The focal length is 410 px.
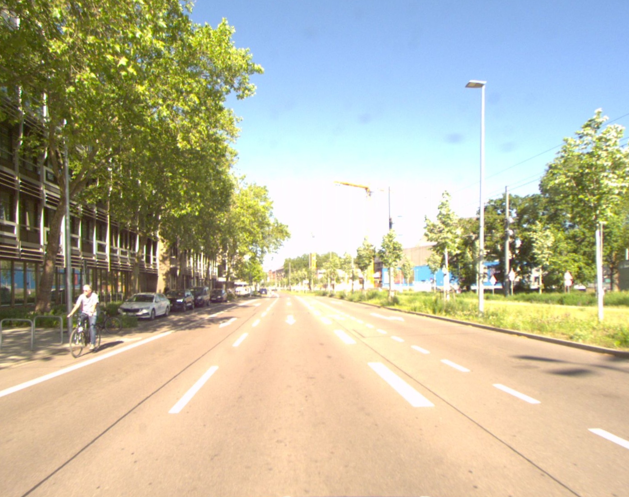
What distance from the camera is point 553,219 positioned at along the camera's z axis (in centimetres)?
5533

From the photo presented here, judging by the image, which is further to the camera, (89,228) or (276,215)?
(276,215)

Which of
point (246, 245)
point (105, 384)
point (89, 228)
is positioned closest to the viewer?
point (105, 384)

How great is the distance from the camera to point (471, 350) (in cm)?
995

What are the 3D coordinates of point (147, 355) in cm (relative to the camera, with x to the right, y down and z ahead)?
(-445, 284, 1035)

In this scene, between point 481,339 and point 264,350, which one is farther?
point 481,339

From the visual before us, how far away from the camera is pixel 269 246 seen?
5827cm

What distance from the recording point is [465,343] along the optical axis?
11.1 metres

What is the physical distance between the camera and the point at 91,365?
355 inches

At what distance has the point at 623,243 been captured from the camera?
57186 mm

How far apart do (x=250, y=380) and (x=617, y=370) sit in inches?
261

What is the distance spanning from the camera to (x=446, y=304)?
19.2m

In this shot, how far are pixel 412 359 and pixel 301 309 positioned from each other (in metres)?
19.9

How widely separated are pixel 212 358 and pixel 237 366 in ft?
4.46

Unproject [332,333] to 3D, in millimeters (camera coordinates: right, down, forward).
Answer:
(563, 2988, 14040)

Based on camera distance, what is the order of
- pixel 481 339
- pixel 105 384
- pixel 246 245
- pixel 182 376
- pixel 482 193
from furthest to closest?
pixel 246 245
pixel 482 193
pixel 481 339
pixel 182 376
pixel 105 384

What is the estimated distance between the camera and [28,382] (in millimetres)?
7391

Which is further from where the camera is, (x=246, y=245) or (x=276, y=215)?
(x=276, y=215)

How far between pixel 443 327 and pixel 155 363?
10487 mm

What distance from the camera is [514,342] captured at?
11175mm

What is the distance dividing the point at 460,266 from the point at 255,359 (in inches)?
2690

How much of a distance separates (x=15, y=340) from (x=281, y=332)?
9079 mm

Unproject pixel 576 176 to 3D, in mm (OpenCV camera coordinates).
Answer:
(7582, -2004, 12811)
